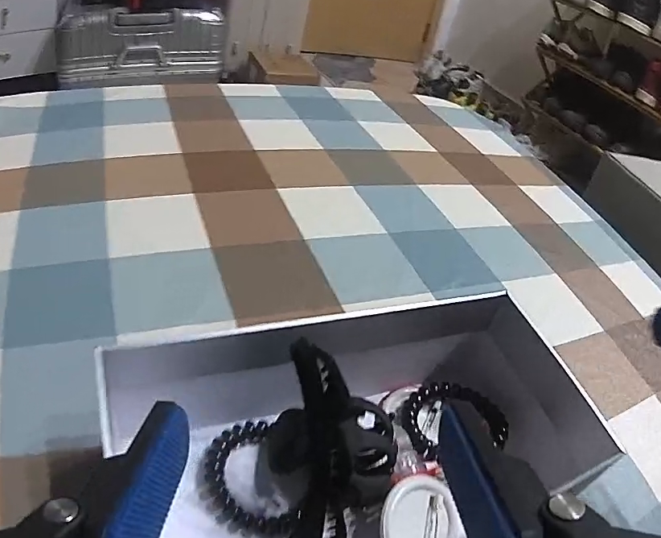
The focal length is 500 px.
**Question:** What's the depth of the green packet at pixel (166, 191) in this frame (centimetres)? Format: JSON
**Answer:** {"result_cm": null}

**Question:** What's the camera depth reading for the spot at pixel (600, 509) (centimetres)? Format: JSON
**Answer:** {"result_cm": 20.8}

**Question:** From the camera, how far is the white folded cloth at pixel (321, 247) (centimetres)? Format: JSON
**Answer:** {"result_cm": null}

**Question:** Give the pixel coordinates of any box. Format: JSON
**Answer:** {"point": [144, 385]}

